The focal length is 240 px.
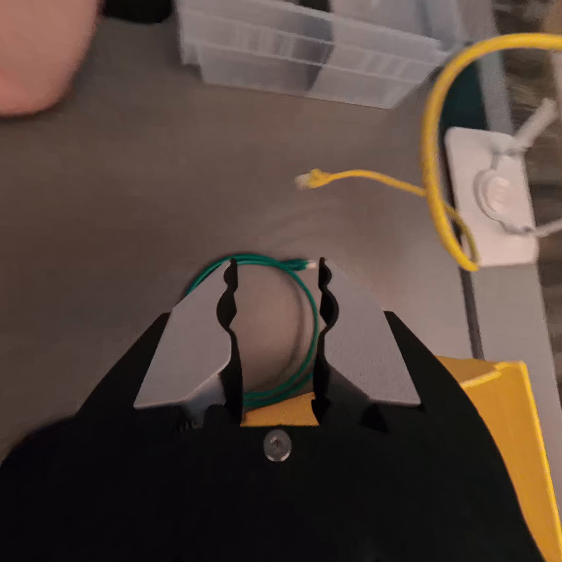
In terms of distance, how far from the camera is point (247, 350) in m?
0.267

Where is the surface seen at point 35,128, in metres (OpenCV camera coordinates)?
(-0.239, -0.148, 0.230)

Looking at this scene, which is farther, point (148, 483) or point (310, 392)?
point (310, 392)

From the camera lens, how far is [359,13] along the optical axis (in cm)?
35.3

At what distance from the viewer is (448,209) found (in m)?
0.292

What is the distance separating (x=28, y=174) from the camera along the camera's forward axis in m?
0.225

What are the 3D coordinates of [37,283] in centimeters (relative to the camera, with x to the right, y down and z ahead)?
(-22.7, 0.2, 22.0)

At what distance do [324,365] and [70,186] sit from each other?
299 mm

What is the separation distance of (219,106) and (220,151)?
0.056 m

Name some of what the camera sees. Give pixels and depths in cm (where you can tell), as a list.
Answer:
- clear plastic organiser [304, 51]
- yellow bin [501, 431]: 26.2 cm
- green cord [317, 327]

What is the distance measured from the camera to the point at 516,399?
0.809 feet

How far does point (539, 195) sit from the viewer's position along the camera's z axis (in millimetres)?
1582

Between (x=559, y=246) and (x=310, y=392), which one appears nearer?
(x=310, y=392)

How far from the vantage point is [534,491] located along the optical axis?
24.2 cm

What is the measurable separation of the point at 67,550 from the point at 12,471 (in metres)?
0.261

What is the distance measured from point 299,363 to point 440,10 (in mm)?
452

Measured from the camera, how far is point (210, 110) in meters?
0.280
